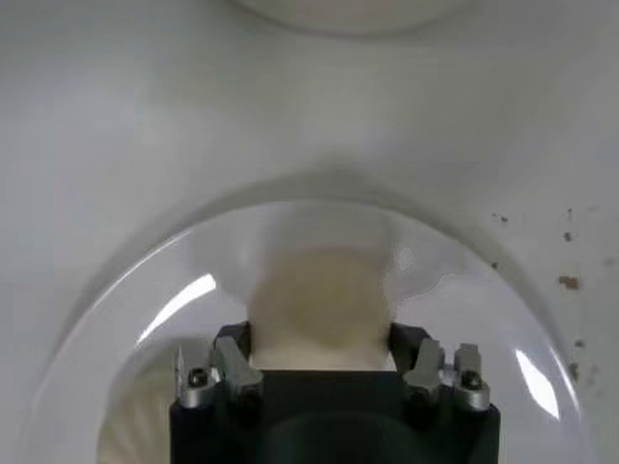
Q: Pick the nearer of the point at (231, 362) and the point at (56, 214).
A: The point at (231, 362)
Q: When you look at this photo, can you tell me which of the two, the point at (256, 217) or the point at (410, 121), is positioned farther away from the camera that took it?
A: The point at (410, 121)
Q: Distance from the point at (406, 144) to the point at (134, 87)? Use cm.
A: Roughly 18.3 cm
Q: What's the z-distance of the point at (406, 144) from the camera? Use cm.
A: Roughly 27.7 cm
Q: What depth does the camera see the point at (134, 87) at? Use cm.
A: Roughly 27.1 cm
Q: 60 cm: is the point at (570, 401) farther than that from the camera? Return a boolean.
A: False
